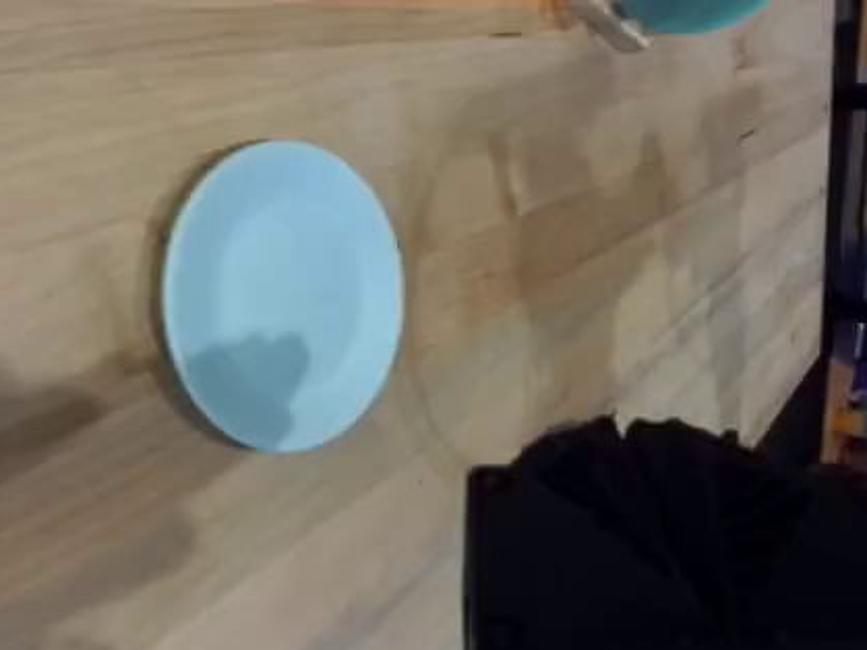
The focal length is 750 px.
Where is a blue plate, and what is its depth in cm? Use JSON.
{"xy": [282, 286], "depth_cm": 28.2}
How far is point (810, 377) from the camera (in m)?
1.878
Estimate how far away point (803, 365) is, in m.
0.995
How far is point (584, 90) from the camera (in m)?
0.454
